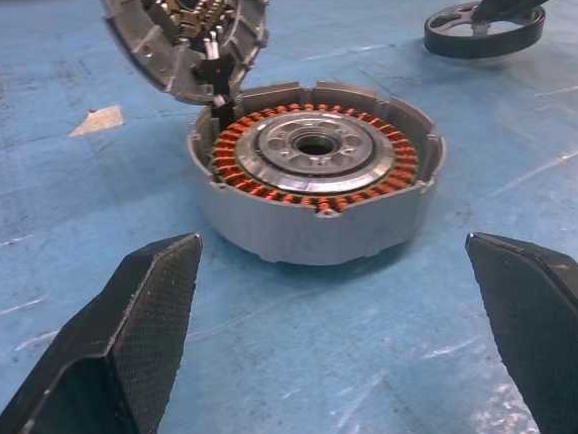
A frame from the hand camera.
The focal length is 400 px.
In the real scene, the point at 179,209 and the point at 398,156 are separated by 8.9 centimeters, point to point.
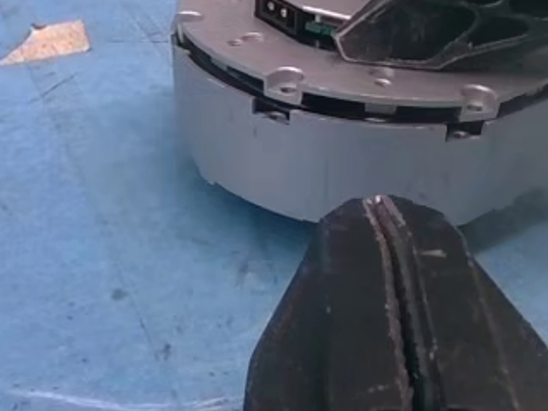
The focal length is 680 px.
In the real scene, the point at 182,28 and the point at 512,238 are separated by 8.4 centimeters, point to point.
